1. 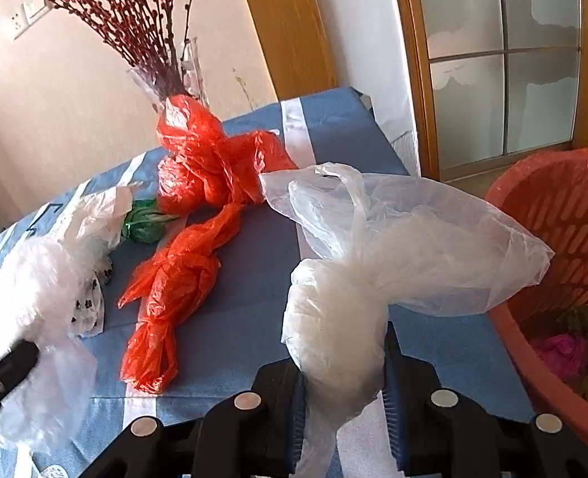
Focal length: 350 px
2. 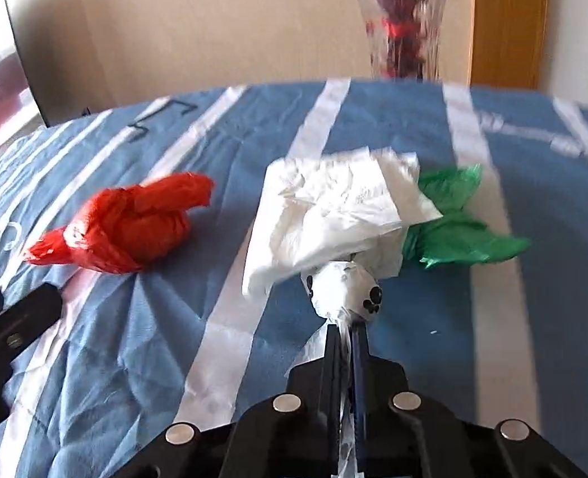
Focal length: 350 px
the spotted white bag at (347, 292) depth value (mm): 124
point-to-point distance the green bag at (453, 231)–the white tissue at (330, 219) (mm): 57
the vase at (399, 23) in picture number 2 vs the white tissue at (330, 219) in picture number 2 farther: vase
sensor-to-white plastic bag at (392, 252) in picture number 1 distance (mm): 120
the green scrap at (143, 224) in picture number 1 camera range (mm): 289
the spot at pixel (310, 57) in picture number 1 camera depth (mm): 779
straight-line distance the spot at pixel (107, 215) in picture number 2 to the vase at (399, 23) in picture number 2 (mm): 380
